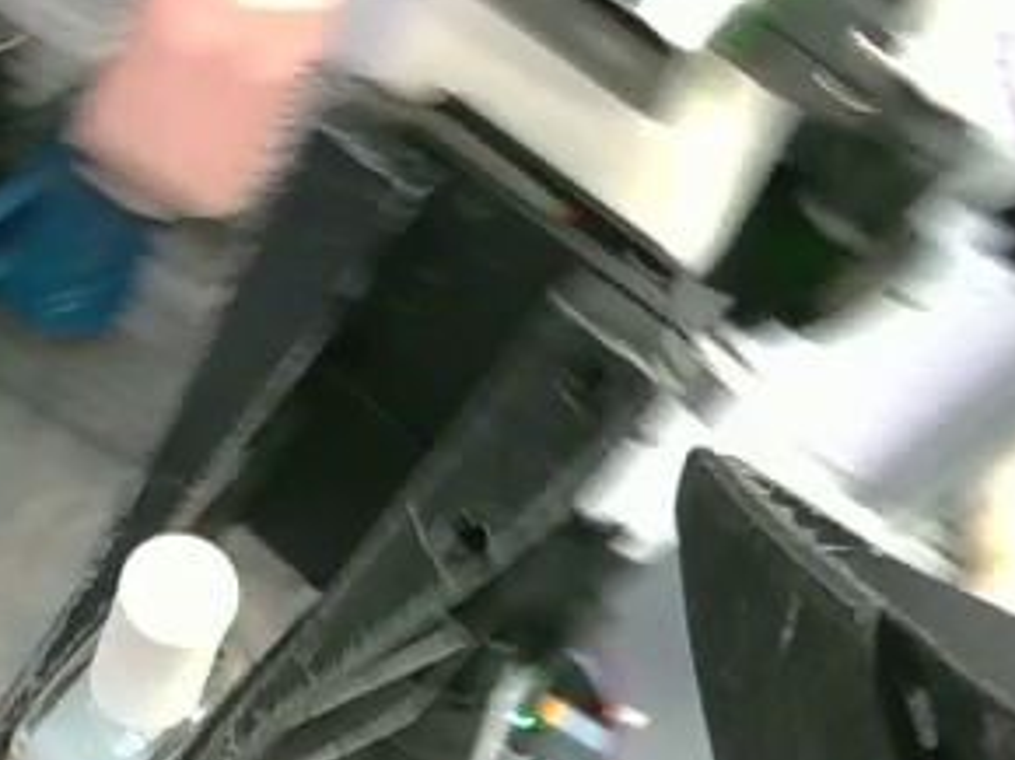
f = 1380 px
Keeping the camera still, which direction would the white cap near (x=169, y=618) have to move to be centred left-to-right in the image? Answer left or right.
right
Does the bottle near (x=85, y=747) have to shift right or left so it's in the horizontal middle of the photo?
right
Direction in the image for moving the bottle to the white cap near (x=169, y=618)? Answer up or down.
up
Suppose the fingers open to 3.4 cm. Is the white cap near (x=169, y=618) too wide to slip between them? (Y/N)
N.
